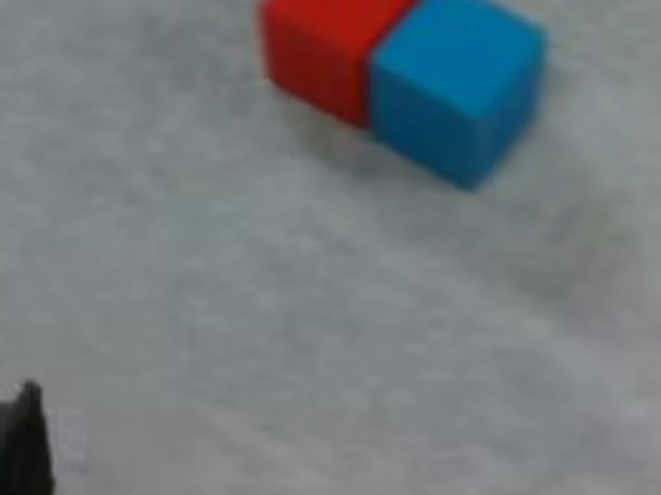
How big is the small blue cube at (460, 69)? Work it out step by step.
Physical size: about 5.4 cm
Endpoints: (412, 156), (497, 6)
Size in the image = sqrt((497 - 412)^2 + (156 - 6)^2) = 172 px
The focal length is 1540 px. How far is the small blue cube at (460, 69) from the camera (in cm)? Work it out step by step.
Distance from the camera = focal length * physical size / size in the image = 1540 * 5.4 / 172 = 48.3 cm
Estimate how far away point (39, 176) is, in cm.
49.0
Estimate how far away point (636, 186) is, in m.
0.486
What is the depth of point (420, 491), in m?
0.427
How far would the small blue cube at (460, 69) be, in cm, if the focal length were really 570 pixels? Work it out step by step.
Distance from the camera = focal length * physical size / size in the image = 570 * 5.4 / 172 = 17.9 cm
